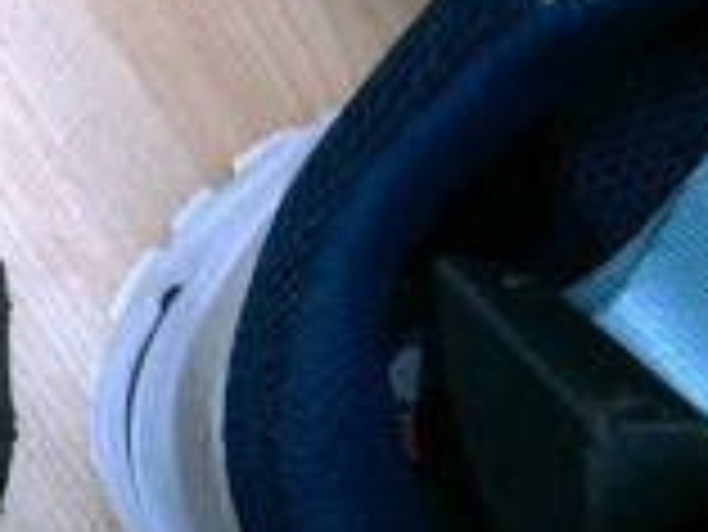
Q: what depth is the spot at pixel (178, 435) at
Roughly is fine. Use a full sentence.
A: Seen from the camera, the spot at pixel (178, 435) lies at a depth of 6 inches.
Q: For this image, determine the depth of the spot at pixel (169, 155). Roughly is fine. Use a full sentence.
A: The range from the camera to the spot at pixel (169, 155) is 7 inches.
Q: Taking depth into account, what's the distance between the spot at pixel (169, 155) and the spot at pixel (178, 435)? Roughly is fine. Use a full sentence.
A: The actual distance between the spot at pixel (169, 155) and the spot at pixel (178, 435) is close to 2 inches.
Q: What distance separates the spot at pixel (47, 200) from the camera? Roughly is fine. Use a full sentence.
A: From where the picture was taken, the spot at pixel (47, 200) is about 7 inches away.
